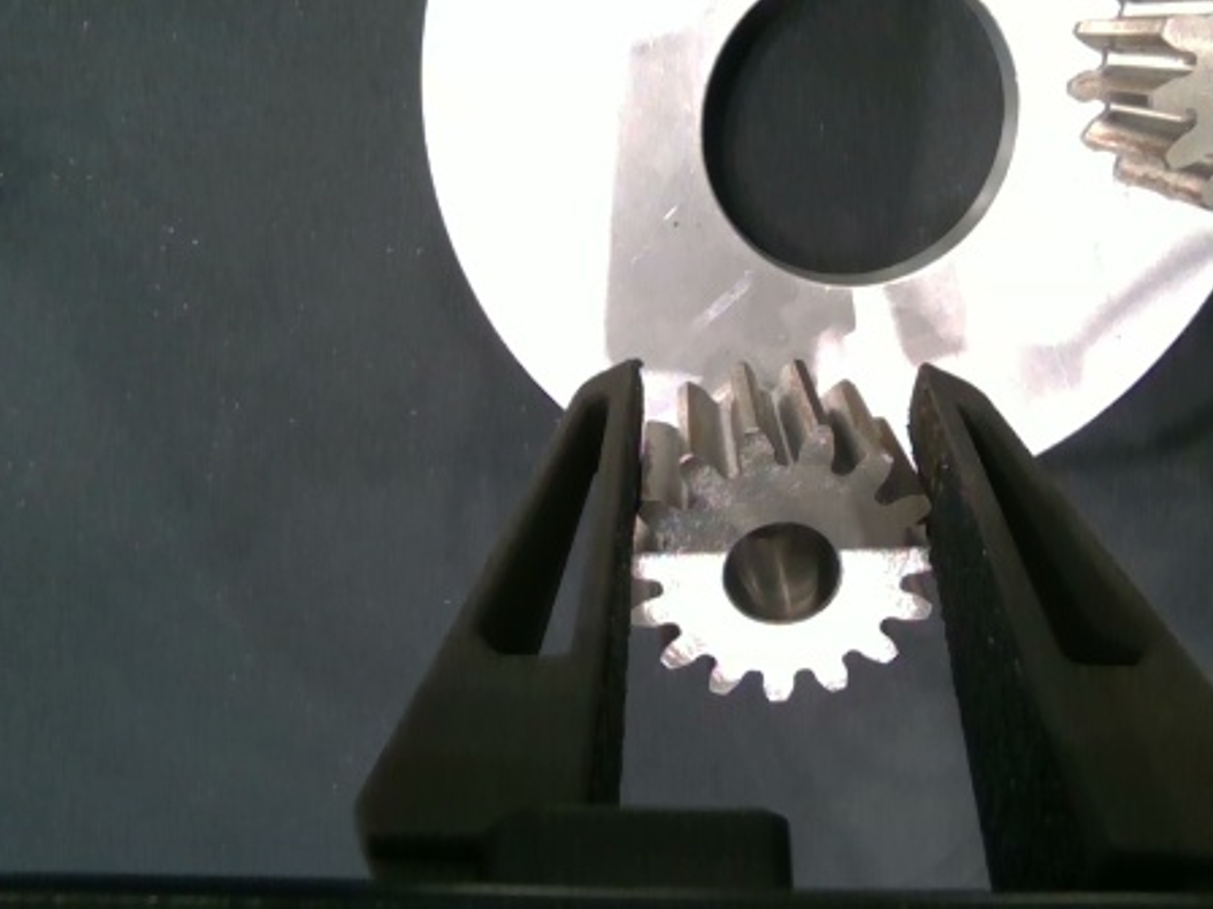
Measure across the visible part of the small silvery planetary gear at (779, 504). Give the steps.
True size ≈ 4.3 cm
Edges: (776, 388), (784, 697)
Size in the image = √((784 − 776)² + (697 − 388)²) = 309 px
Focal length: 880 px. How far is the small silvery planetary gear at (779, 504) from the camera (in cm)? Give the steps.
Depth = focal length × true size ÷ size in the image = 880 × 4.3 ÷ 309 = 12.2 cm
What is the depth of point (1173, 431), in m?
0.17
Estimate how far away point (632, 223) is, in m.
0.14
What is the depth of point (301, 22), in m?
0.14
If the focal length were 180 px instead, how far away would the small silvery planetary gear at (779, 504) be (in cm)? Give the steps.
Depth = focal length × true size ÷ size in the image = 180 × 4.3 ÷ 309 = 2.5 cm
